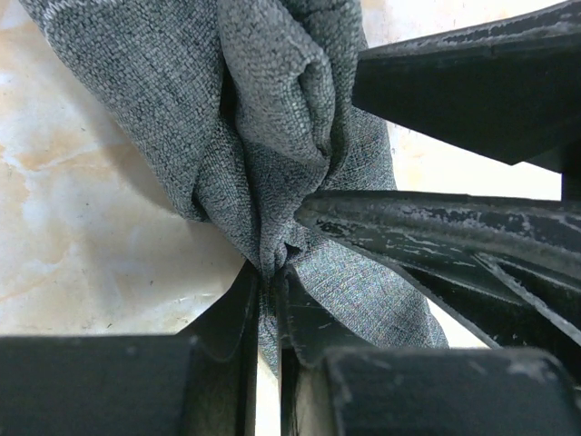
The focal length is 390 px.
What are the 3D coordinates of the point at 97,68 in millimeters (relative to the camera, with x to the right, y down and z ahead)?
(-46, -35, 89)

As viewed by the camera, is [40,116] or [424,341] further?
[424,341]

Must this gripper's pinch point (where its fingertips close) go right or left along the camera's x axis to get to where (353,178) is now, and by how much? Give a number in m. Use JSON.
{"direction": "right", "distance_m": 0.032}

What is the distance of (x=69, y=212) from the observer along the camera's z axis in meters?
0.106

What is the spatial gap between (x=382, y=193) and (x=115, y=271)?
86 millimetres

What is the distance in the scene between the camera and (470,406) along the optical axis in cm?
3.1

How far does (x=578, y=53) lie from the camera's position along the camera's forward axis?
0.252ft

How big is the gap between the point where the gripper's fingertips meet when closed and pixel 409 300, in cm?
7.6

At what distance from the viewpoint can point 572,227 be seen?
0.211 ft

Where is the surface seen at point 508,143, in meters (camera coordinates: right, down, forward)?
(0.058, -0.020, 0.107)

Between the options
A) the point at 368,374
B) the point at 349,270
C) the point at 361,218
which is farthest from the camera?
the point at 349,270

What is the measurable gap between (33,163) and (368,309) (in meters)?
0.138

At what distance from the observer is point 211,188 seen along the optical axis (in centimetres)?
11.8

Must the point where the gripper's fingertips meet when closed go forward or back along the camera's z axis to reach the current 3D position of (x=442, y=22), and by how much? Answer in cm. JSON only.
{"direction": "forward", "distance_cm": 3.7}

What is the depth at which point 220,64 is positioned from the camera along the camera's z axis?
3.98 inches

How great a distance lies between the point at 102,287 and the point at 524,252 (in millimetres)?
111

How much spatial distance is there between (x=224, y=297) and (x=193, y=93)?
0.177 ft

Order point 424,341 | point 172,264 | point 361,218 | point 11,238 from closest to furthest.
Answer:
1. point 361,218
2. point 11,238
3. point 172,264
4. point 424,341

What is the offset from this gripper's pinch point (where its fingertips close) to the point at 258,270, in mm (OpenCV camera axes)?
(-2, -2, -18)

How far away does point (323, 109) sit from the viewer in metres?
0.104

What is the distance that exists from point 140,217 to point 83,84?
0.041m

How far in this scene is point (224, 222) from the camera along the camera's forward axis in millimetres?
124

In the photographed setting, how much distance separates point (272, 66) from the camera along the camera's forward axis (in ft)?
0.301

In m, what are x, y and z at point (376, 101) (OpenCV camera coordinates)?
(0.022, -0.030, 0.102)

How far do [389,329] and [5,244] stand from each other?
153 mm

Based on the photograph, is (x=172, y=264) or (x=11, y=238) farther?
(x=172, y=264)

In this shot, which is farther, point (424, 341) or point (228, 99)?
point (424, 341)
